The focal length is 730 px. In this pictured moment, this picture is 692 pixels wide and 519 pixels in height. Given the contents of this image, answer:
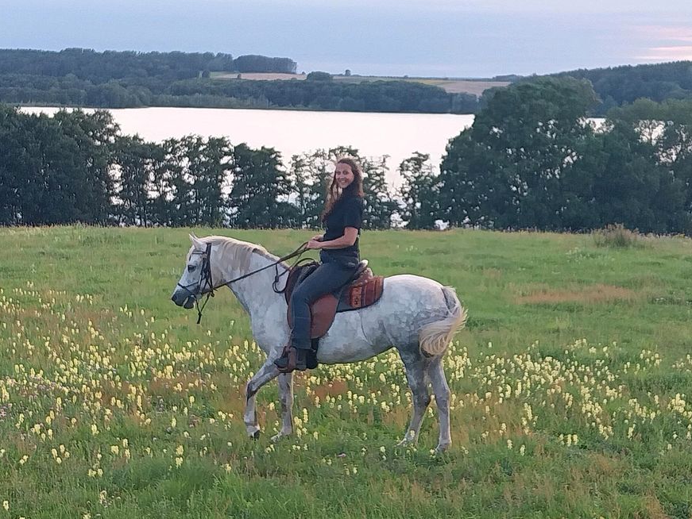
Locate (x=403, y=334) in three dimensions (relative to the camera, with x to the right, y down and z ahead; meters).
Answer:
(0.62, 0.80, 7.75)

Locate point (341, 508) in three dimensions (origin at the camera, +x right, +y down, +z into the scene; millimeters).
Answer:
(-42, 2194, 6416)

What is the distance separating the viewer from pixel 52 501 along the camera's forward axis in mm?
6603

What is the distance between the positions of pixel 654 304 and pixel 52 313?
12.4m

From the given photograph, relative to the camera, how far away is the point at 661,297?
16294 mm

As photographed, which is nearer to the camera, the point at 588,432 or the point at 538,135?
the point at 588,432

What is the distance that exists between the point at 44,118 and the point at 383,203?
94.6 feet

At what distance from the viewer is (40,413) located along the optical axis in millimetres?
8932

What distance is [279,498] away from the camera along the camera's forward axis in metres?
6.57

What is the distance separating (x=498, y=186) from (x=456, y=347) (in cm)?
4338

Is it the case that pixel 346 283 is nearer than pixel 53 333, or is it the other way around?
pixel 346 283

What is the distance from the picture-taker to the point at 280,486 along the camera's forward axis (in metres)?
6.86

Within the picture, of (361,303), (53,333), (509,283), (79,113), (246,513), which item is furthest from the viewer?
(79,113)

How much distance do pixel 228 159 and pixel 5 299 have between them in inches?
1997

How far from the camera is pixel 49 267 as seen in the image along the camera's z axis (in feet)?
63.8

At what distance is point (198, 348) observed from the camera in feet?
38.3

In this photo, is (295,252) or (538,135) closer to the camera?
(295,252)

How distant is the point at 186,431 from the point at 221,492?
5.80ft

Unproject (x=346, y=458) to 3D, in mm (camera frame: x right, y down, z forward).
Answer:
(9, 2073, 7584)

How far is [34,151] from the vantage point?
57.2 m

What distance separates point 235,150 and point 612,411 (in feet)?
190

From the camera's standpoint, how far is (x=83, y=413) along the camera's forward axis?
29.0ft

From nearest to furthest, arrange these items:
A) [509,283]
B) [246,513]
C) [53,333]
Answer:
[246,513] < [53,333] < [509,283]
